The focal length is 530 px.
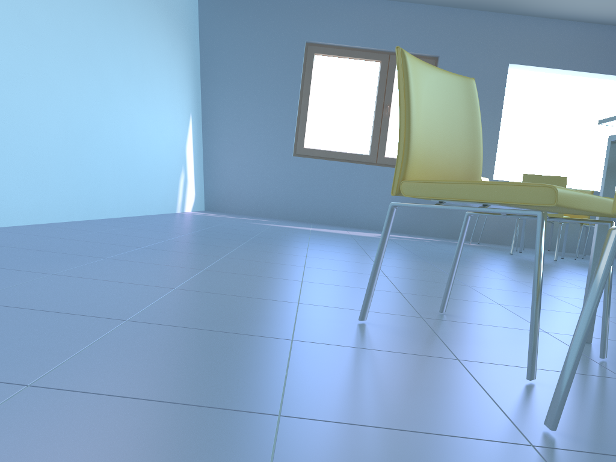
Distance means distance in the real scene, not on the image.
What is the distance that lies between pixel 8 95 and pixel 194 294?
1.58m

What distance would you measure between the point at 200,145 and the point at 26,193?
3.31 m

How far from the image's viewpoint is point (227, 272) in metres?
1.90

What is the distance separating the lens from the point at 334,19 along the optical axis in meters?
5.82

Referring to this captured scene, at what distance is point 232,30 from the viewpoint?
5841mm

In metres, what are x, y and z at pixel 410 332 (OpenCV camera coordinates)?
(0.25, 0.25, 1.32)

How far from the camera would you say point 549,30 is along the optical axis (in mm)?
5785

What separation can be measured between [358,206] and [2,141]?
4.06 m

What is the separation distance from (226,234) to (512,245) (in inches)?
102

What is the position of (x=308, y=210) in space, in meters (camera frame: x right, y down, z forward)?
(0.01, -0.23, 5.96)

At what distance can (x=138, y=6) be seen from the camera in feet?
12.6

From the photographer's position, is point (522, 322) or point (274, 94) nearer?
point (522, 322)

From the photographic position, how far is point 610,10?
212 inches

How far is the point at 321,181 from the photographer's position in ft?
19.5

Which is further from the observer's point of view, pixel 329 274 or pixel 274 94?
pixel 274 94

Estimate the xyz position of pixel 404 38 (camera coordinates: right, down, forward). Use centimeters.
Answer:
(105, -210, 582)

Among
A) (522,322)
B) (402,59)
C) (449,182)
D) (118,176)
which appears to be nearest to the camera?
(449,182)

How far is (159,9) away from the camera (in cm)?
437

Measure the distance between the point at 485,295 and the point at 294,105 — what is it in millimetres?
4235

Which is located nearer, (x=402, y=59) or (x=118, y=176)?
(x=402, y=59)

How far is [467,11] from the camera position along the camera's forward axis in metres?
5.79

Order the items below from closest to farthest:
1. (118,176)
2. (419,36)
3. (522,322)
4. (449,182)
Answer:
(449,182), (522,322), (118,176), (419,36)

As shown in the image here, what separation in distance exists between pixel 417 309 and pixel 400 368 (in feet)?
2.06
